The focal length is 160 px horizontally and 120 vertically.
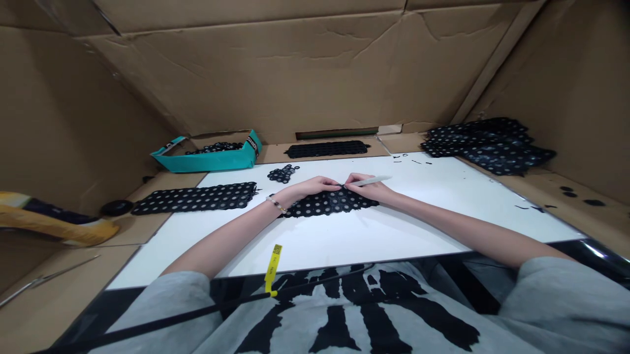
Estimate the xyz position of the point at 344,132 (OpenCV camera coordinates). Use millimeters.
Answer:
(104, -250, 701)

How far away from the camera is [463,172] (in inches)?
18.65

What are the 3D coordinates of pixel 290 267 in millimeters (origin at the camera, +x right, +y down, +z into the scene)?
(-53, 219, 282)

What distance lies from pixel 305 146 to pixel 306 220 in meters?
0.398

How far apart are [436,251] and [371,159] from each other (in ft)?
1.241

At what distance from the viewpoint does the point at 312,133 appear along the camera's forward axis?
68.9 cm

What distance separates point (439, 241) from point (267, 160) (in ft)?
1.870

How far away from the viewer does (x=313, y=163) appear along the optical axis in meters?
0.562

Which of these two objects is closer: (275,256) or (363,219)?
(275,256)

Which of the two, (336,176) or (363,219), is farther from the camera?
(336,176)

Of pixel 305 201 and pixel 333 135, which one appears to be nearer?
pixel 305 201

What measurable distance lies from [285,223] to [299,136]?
19.90 inches

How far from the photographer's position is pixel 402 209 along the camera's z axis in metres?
0.334

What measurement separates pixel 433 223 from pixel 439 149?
402mm

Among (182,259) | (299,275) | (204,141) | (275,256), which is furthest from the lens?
(204,141)

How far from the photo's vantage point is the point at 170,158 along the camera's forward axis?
0.490 m

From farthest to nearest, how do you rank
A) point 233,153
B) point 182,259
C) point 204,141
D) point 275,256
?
point 204,141 > point 233,153 > point 182,259 > point 275,256

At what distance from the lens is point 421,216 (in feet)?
1.040

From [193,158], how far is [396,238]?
0.610 m

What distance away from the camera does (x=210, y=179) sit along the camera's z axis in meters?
0.517

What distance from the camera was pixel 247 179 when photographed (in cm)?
50.6

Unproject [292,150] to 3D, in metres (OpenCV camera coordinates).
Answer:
(-0.109, -0.123, 0.607)

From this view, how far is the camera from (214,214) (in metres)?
0.401
